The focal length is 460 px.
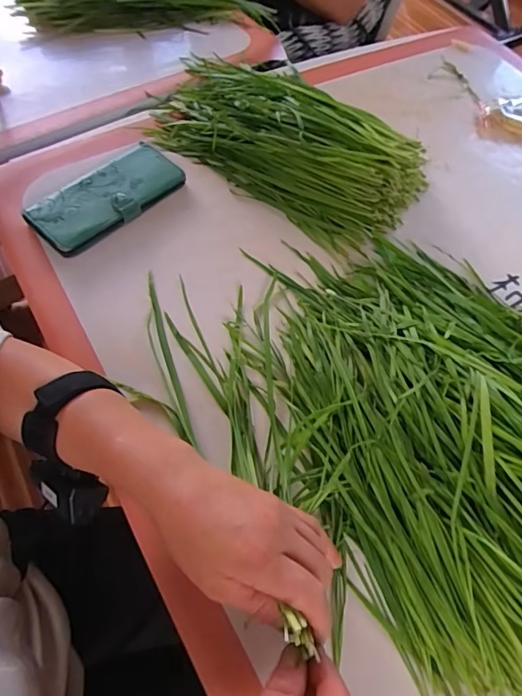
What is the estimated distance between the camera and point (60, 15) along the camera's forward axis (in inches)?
25.92

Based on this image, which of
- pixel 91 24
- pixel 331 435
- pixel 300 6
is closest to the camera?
pixel 331 435

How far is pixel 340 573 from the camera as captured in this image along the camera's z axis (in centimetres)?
34.3

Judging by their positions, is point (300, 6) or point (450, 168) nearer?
point (450, 168)

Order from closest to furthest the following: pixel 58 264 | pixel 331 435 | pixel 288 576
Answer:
pixel 288 576, pixel 331 435, pixel 58 264

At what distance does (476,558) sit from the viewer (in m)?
0.312

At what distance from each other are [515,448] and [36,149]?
584 millimetres

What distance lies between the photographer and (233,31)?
68.7 centimetres

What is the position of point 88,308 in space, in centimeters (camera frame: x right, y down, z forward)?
(-16.4, -3.8, 44.6)

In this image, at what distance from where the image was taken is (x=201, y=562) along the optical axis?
279 millimetres

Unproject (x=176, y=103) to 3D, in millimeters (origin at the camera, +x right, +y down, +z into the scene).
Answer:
(-108, -310, 585)

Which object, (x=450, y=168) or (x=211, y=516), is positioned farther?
(x=450, y=168)

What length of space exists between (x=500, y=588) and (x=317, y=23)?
962mm

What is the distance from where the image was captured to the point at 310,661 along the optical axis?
0.870 ft

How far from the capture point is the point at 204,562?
278 millimetres

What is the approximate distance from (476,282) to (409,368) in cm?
17.3

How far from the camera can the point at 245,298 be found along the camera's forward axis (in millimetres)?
458

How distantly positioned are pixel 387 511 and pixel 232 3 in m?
0.770

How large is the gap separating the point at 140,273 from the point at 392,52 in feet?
1.751

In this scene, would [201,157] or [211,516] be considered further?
[201,157]

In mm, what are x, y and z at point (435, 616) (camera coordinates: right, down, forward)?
(118, 181, 314)

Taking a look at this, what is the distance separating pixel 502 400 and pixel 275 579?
0.217 meters

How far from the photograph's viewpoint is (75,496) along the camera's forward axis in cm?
35.5
